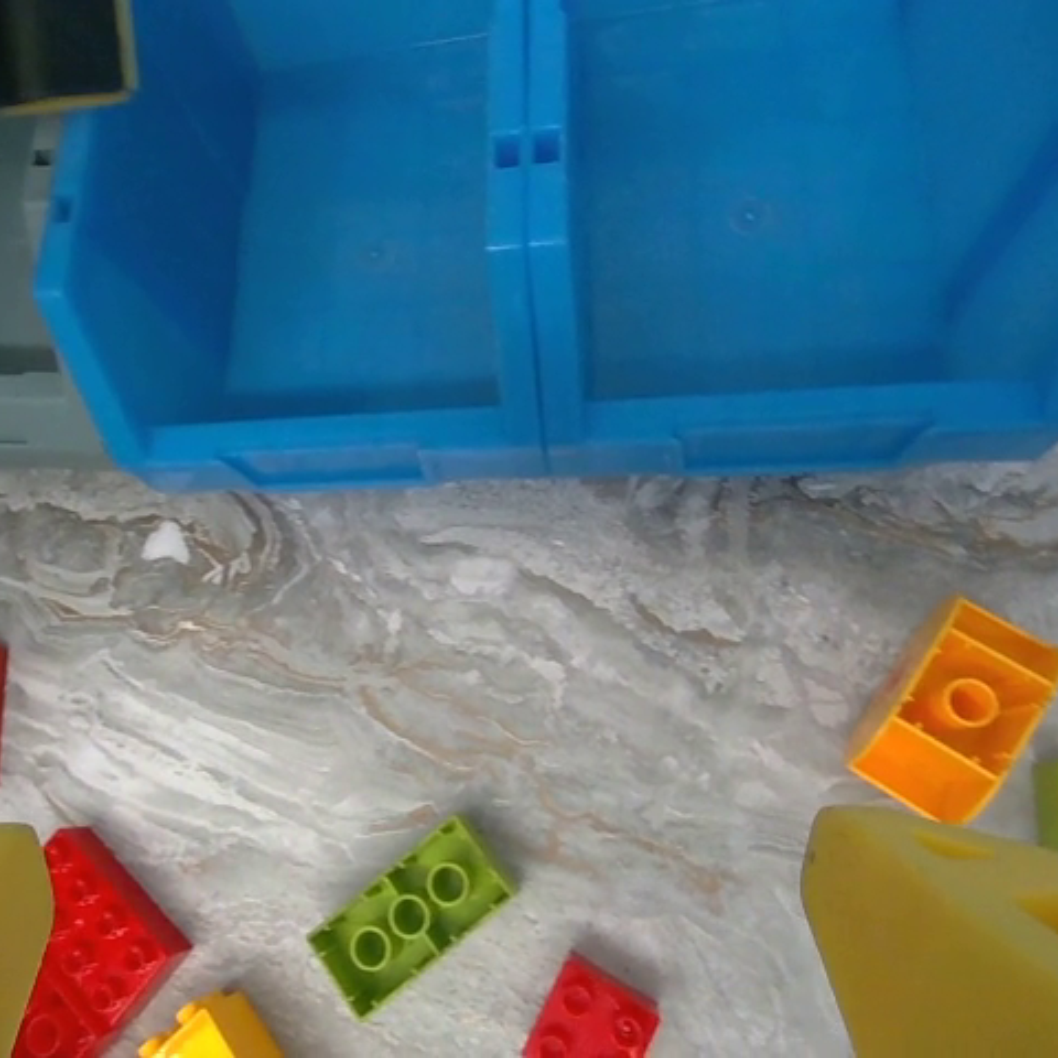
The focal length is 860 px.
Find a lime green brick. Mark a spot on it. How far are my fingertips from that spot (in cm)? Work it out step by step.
Where the fingertips would meet: at (425, 855), depth ≈ 9.3 cm
Lime green brick: at (448, 887), depth ≈ 27.7 cm
Ahead = object depth - fingertip depth = 27.7 - 9.3 = 18.4 cm
Right of the fingertips ≈ 1.0 cm
Down from the fingertips ≈ 8.0 cm
Straight-line distance = √(ahead² + right² + down²) = √(18.4² + 1.0² + 8.0²) = 20.1 cm
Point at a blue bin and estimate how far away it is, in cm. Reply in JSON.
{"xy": [435, 241], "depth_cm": 36.5}
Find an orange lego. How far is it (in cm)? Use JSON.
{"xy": [944, 732], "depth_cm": 24.0}
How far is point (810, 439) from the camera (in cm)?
26.4
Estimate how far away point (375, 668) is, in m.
0.322
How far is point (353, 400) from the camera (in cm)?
35.3
